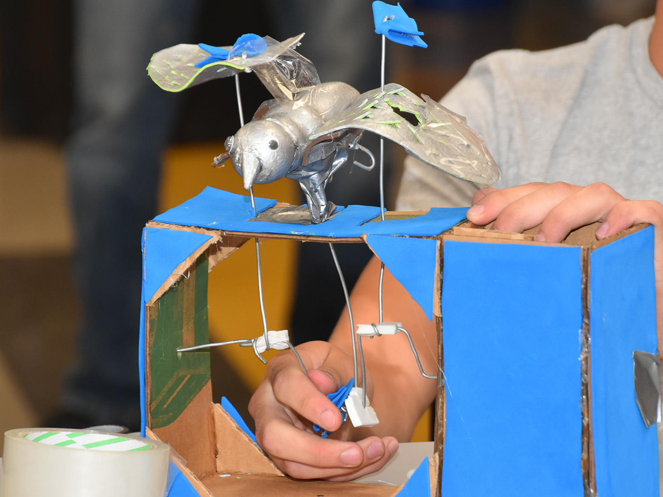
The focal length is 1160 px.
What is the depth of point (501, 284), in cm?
76.1
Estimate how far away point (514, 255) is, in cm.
75.4
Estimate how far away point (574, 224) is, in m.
0.837
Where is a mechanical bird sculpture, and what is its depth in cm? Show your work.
Pixel: (320, 118)
Edges: (148, 71), (495, 166)
Apparent span = √((495 - 148)² + (166 - 71)²) = 360 px
Actual span ≈ 25.0 cm
Distance from the camera = focal length · actual span / apparent span = 1160 · 25.0 / 360 = 80.6 cm
